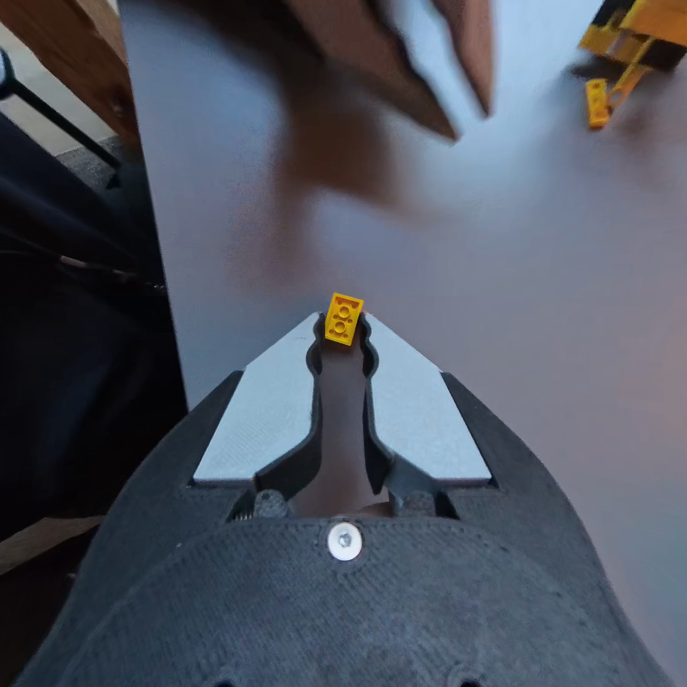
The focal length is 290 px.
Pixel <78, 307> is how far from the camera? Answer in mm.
It's roughly 222 millimetres from the lens.
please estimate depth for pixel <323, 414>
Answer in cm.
Looks like 15.5 centimetres.
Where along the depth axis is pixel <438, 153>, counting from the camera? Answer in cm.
Pixel <438, 153> sits about 16.1 centimetres away.
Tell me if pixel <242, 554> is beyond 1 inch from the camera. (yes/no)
Yes
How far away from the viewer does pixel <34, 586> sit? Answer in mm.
Depth: 241 millimetres.
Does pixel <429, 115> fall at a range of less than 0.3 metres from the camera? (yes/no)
Yes
